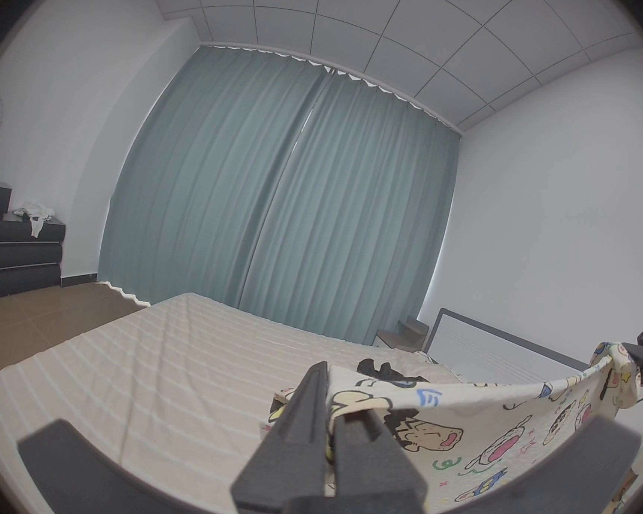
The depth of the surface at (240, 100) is 1.49 meters.
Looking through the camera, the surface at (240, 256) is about 1.54 meters away.
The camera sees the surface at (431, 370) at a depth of 0.95 meters.
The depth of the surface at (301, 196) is 1.60 meters.
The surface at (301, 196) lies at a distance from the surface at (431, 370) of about 1.58 meters.
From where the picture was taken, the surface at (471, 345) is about 1.05 meters away.
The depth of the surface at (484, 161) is 1.41 meters.
